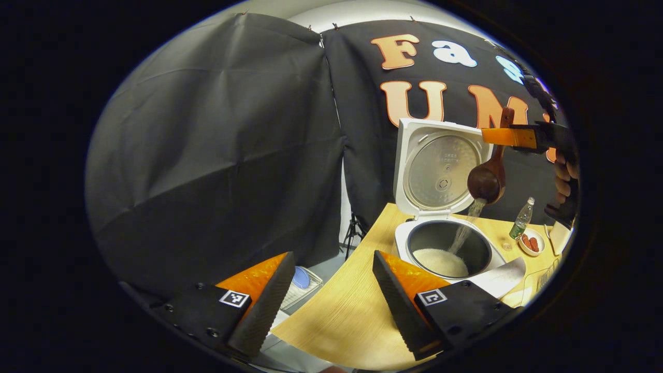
1. From this vantage point, how far off is the spot at x=282, y=248, in cm? Just the number.
69.5
2. How far off is the spot at x=413, y=105 from whoever took this picture, in cm? Just the number.
64.0
3. is the spot at x=354, y=183 more distant from the lens than the spot at x=398, y=231
Yes.
4. Depth estimate for the spot at x=419, y=214, please. (in cm) Just the number.
36.4
